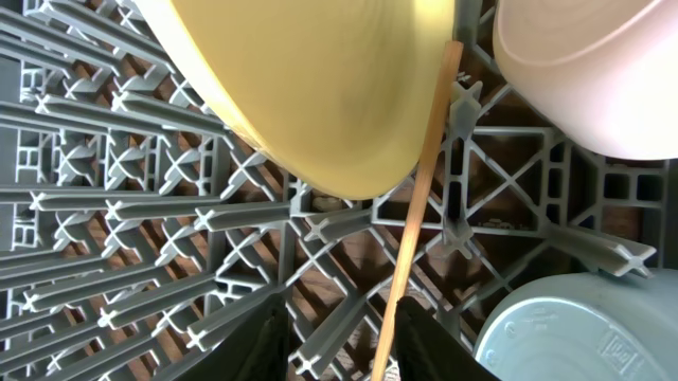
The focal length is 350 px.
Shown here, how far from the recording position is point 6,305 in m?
0.296

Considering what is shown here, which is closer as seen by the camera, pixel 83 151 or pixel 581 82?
pixel 581 82

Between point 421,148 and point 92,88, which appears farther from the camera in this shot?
point 92,88

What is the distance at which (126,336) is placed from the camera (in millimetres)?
272

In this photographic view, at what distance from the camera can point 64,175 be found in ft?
0.904

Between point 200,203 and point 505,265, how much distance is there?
0.618 ft

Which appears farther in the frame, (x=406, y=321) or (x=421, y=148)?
(x=421, y=148)

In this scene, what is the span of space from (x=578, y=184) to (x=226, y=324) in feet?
0.622

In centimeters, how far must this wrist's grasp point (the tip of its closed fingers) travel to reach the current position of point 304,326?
13.6

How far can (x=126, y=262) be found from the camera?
0.270 meters

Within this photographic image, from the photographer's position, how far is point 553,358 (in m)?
0.115

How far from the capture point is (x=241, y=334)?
0.069 m

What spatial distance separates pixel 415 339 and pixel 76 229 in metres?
0.302

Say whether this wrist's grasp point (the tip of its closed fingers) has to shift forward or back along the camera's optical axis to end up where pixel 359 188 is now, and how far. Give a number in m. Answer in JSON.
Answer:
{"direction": "forward", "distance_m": 0.020}

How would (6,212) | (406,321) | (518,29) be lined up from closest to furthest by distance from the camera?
1. (406,321)
2. (518,29)
3. (6,212)

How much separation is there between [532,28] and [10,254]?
35.7 centimetres

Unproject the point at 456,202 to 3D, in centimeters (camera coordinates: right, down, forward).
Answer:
(6.3, 0.6, 19.0)

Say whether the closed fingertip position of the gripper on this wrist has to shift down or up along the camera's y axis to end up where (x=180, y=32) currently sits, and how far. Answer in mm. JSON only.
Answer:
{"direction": "up", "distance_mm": 61}

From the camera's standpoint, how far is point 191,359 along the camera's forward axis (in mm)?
224

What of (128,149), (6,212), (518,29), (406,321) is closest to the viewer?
(406,321)

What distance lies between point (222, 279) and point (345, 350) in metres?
0.094

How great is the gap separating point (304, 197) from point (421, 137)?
0.092 m

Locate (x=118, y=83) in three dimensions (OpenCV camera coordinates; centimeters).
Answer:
(-16.5, -8.0, 25.1)

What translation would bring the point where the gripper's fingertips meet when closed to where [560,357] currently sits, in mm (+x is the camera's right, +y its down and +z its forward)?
(73, 21, 17)

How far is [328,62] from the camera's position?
0.109m

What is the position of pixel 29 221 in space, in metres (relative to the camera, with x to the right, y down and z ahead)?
(-0.268, 0.026, 0.291)

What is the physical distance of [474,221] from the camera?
7.54 inches
